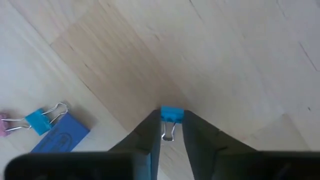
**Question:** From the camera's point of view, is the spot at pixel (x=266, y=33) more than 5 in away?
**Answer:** no

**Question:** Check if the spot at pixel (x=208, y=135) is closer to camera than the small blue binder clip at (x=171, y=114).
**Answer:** yes

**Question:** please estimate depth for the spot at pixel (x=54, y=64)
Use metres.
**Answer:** approx. 0.101 m

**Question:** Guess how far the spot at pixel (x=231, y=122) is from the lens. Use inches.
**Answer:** approx. 4.3 in

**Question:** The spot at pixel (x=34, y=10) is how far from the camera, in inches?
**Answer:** approx. 3.7 in

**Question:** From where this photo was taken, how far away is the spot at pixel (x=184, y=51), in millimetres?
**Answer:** approx. 100 mm

